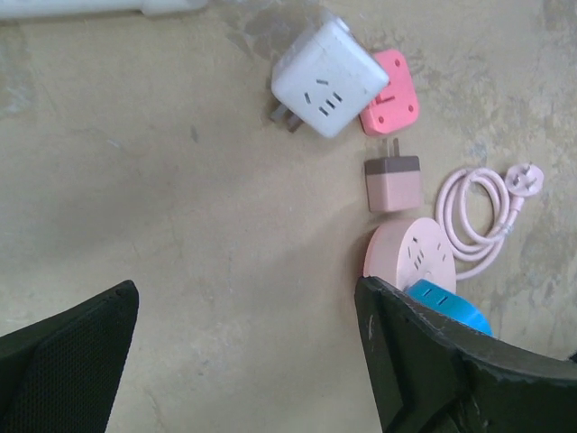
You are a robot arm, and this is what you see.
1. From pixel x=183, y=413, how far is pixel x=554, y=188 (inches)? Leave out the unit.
18.5
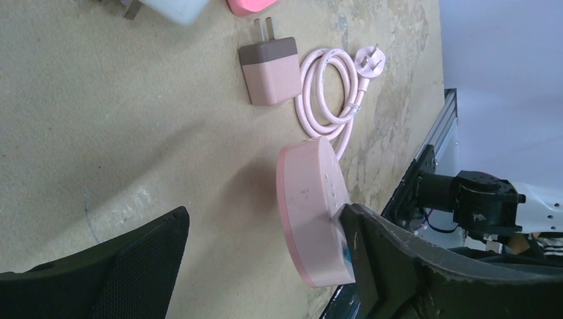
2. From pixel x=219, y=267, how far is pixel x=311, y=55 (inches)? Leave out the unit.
8.0
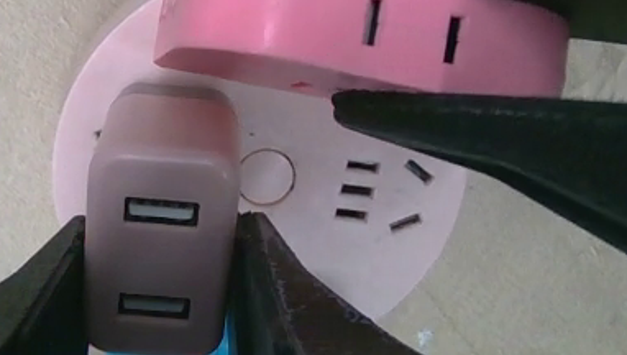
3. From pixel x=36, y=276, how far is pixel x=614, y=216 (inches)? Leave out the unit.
3.0
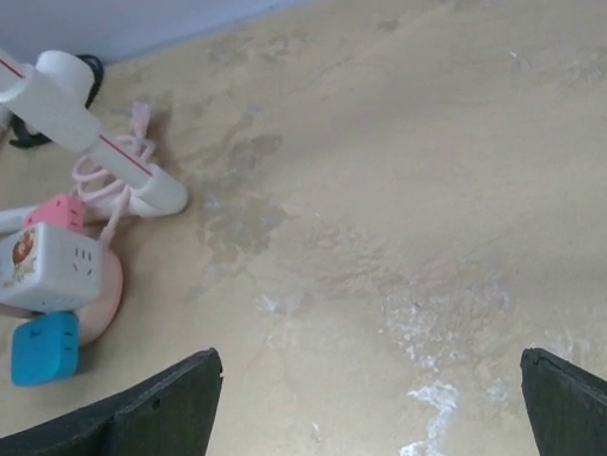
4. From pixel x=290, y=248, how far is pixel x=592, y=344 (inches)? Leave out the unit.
9.4
